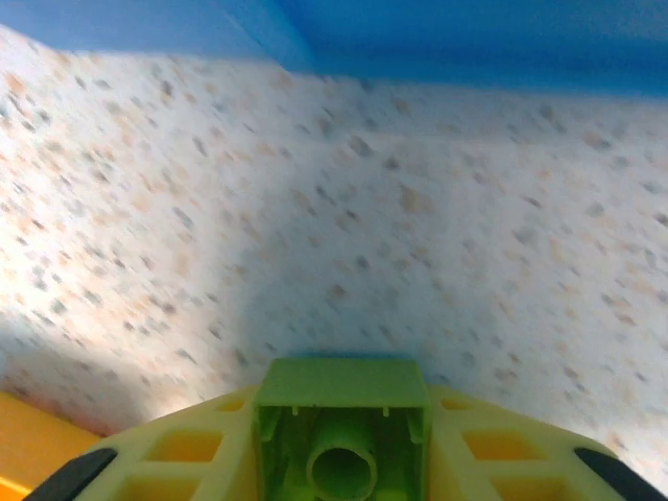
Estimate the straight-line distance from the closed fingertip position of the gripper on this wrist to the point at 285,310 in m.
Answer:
0.025

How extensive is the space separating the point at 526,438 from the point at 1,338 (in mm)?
123

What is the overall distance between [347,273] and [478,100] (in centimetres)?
4.6

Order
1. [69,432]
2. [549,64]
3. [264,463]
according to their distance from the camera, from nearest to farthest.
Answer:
[549,64]
[264,463]
[69,432]

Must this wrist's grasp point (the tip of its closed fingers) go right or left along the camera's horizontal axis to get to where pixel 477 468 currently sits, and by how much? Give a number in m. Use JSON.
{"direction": "right", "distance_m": 0.019}

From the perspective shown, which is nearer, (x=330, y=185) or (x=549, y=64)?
(x=549, y=64)

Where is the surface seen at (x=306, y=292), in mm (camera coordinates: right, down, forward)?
(-7, 9, 93)

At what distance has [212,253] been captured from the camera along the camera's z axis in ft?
0.309

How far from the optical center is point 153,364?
0.328 ft

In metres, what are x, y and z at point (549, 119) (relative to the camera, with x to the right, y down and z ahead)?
(0.044, -0.028, 0.083)

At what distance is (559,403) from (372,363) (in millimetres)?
44

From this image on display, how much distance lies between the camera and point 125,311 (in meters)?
0.099

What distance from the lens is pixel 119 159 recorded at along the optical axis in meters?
0.093

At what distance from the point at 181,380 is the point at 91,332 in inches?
1.00

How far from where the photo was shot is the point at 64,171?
0.312 ft

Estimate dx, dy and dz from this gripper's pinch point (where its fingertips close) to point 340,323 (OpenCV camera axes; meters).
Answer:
(0.000, -0.019, 0.001)

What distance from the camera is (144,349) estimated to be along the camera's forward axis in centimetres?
10.0

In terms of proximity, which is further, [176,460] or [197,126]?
[197,126]

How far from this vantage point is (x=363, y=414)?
8.6 centimetres

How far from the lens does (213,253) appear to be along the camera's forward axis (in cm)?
9.4

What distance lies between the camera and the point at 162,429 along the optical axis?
0.070m

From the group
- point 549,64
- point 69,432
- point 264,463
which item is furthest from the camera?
point 69,432

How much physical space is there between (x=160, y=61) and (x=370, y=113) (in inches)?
1.87

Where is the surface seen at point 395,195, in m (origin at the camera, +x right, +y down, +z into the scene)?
(0.013, -0.013, 0.088)

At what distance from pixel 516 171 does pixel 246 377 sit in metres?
0.077
